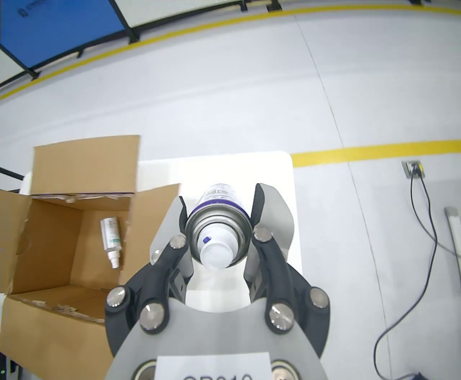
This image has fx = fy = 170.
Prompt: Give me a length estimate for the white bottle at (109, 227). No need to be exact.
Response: 0.13 m

